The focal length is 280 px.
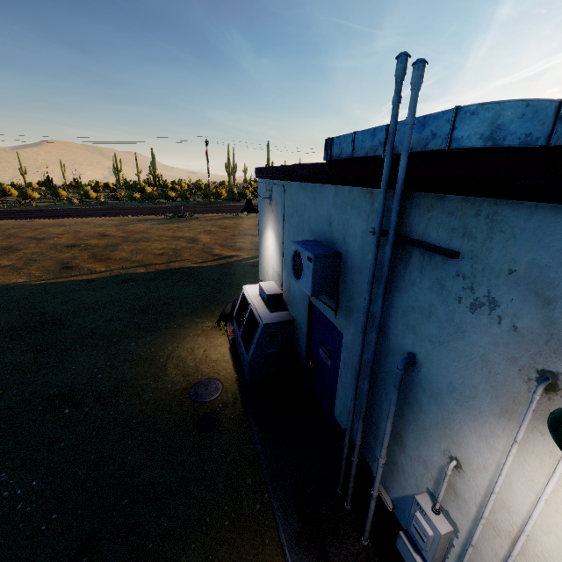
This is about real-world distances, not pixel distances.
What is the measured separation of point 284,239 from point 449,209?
3837mm

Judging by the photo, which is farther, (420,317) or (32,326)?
(32,326)

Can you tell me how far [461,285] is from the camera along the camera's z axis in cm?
196

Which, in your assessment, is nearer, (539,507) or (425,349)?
(539,507)

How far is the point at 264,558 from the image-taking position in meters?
3.29

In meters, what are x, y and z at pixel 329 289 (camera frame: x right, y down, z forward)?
(0.61, 0.10, 3.53)

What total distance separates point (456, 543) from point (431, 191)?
2719 mm

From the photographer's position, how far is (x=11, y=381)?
20.8 ft

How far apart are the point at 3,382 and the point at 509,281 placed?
920cm

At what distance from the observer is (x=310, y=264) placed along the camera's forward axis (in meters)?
3.41

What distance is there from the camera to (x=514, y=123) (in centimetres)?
266

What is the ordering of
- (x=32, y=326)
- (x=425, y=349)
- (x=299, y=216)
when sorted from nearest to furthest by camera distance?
(x=425, y=349), (x=299, y=216), (x=32, y=326)

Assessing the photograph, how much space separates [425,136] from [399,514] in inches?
163

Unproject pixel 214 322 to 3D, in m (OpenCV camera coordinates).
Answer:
(-1.92, 1.21, 8.13)

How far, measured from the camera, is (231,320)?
835 centimetres

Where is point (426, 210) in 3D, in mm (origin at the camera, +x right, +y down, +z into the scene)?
(1135, -552, 2195)

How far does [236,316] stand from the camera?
6.81m

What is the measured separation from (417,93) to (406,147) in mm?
355

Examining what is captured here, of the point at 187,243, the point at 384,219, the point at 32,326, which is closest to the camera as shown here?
the point at 384,219

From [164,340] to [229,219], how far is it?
19.9 metres

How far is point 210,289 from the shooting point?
1122 cm

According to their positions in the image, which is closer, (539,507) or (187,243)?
(539,507)

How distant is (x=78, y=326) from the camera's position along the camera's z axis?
8.56 metres
